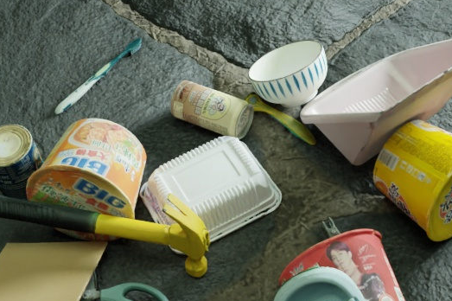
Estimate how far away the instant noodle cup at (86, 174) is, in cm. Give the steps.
Opposite edges: (28, 178), (137, 199)
Real size ~ 15.2 cm
Size in pixels = sqrt((137 - 28)**2 + (199 - 178)**2) = 111 px
Focal length ~ 790 px
Depth = focal length * real size / size in pixels = 790 * 15.2 / 111 = 108.2 cm
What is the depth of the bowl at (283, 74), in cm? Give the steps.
Opposite edges: (248, 72), (327, 72)
Real size ~ 11.7 cm
Size in pixels = 327 - 248 = 79 px
Depth = focal length * real size / size in pixels = 790 * 11.7 / 79 = 117.0 cm
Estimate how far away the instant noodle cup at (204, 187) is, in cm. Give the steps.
Opposite edges: (154, 220), (261, 165)
Real size ~ 16.8 cm
Size in pixels = sqrt((261 - 154)**2 + (220 - 165)**2) = 120 px
Depth = focal length * real size / size in pixels = 790 * 16.8 / 120 = 110.6 cm
